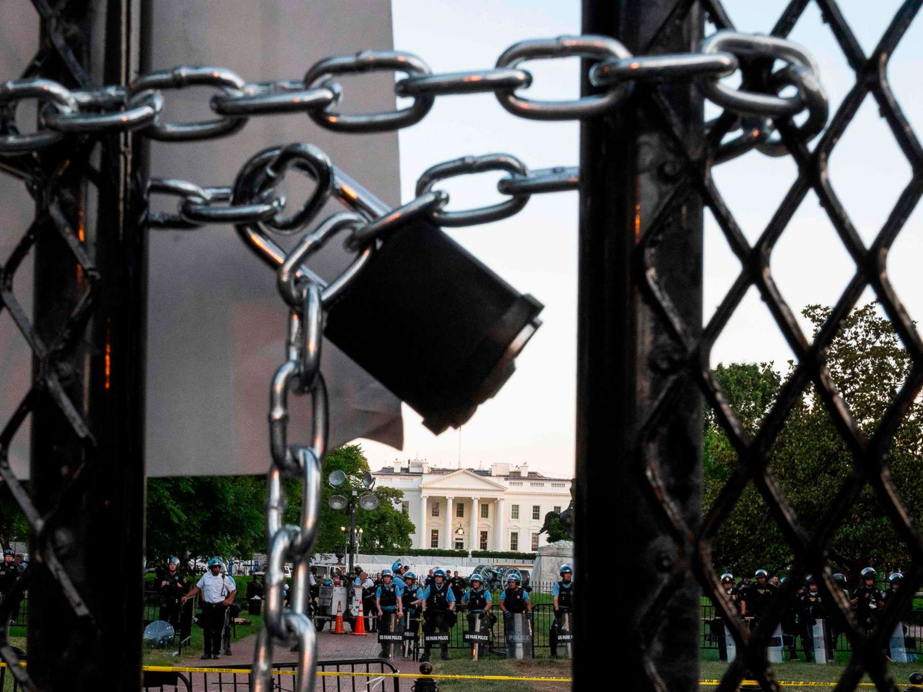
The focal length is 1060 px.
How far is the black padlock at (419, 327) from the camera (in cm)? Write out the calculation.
Edge pixels: (364, 266), (506, 381)
Physical size ~ 19.6 cm
Apparent size = sqrt((506 - 364)**2 + (381 - 266)**2) = 183 px
Depth = focal length * physical size / apparent size = 1060 * 19.6 / 183 = 113.5 cm
